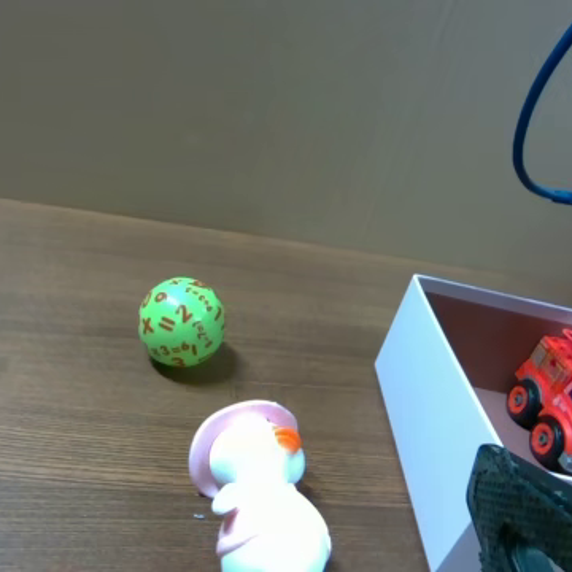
Input: Is it true or false that the green ball lies on the side of the pink hat opposite the left?
Output: False.
Input: Cropping away the upper part of the picture bit by bit, which of the pink hat or the green ball is the last to remain?
Output: The pink hat.
Input: Which way, left or right, should the view swing so the shot moves off the pink hat and onto the green ball?
Output: Left.
